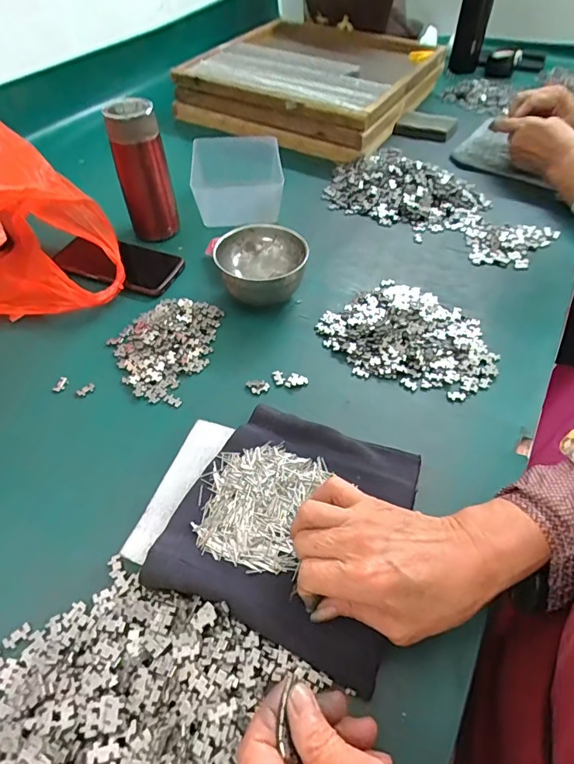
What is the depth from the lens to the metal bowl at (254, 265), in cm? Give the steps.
Opposite edges: (211, 257), (308, 257)
True size across the view ≈ 11.6 cm
Apparent size = 308 - 211 = 97 px
Focal length ≈ 450 px
Distance = focal length * true size / apparent size = 450 * 11.6 / 97 = 53.8 cm
